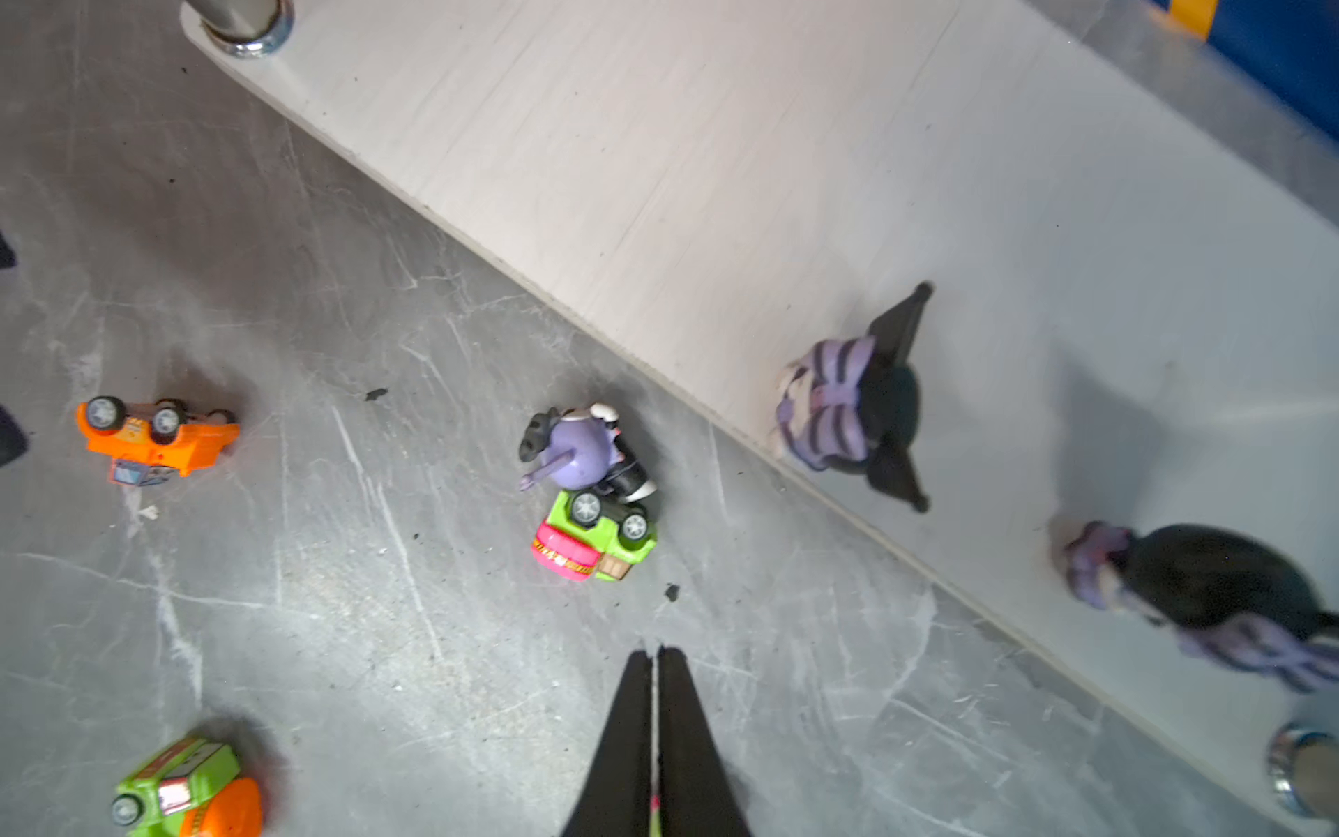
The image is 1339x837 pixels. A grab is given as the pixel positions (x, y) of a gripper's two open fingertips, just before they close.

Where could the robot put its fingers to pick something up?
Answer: [[723, 381], [946, 428]]

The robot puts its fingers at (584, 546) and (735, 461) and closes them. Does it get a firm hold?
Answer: No

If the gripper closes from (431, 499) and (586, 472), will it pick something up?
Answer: No

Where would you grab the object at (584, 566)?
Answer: [[508, 506], [674, 472]]

